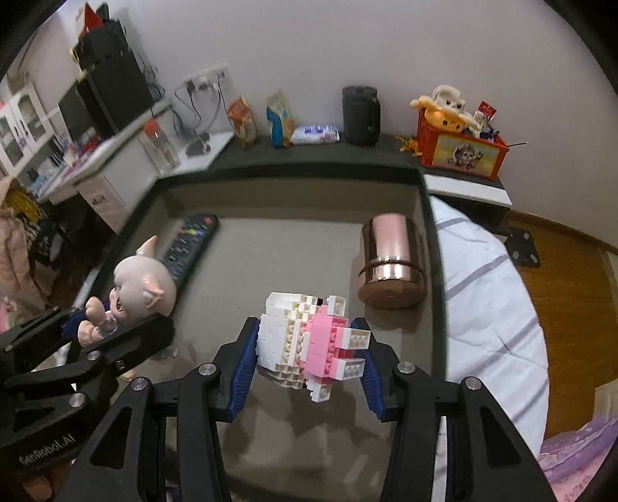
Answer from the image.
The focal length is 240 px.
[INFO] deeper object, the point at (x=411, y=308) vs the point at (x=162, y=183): point at (x=162, y=183)
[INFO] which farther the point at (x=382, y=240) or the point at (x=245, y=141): point at (x=245, y=141)
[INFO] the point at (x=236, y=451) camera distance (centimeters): 12.1
